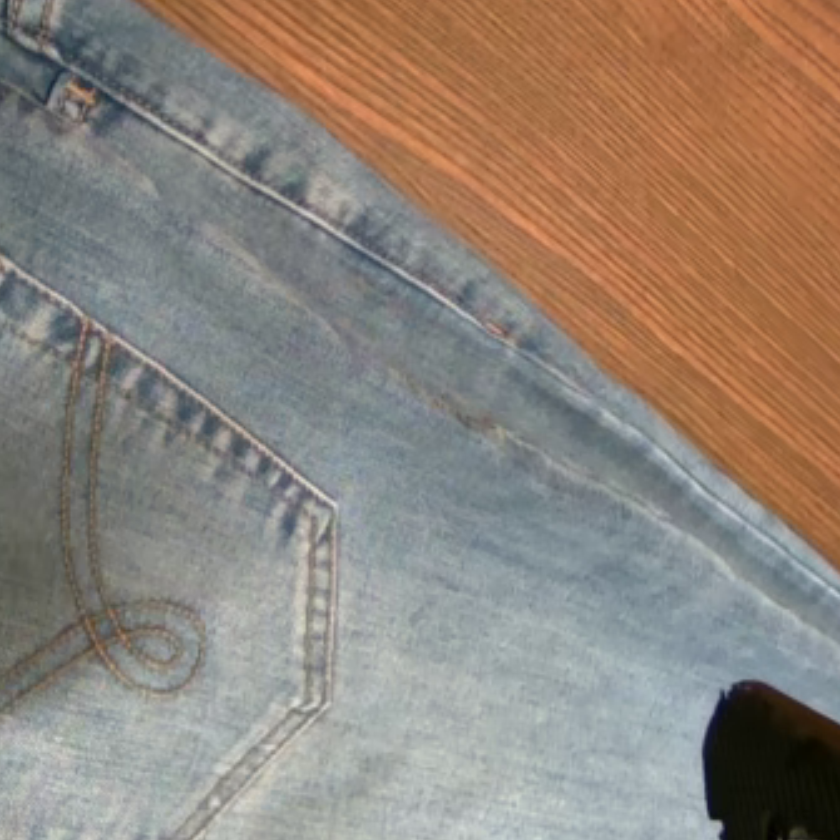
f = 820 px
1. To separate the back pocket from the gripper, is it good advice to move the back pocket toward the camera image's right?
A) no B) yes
A
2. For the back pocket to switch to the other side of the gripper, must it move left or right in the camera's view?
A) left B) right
B
